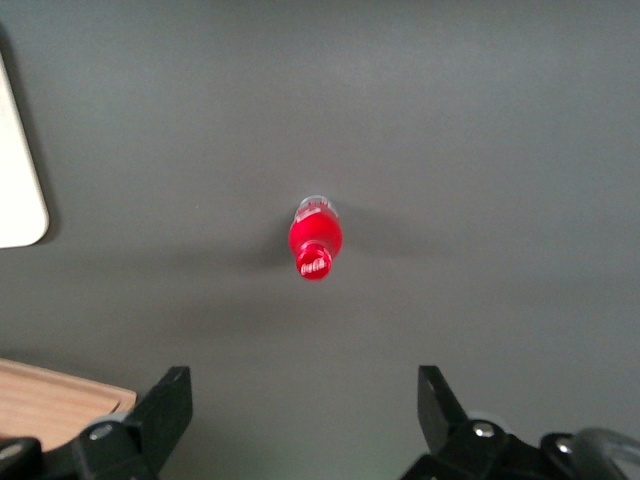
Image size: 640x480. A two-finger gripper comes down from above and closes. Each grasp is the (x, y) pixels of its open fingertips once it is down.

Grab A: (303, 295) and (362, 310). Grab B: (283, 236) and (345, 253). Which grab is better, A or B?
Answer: B

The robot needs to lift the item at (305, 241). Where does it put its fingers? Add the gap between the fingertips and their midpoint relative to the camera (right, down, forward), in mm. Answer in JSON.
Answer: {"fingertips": [[281, 243], [344, 244]], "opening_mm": 52, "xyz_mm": [-10, 3, 320]}

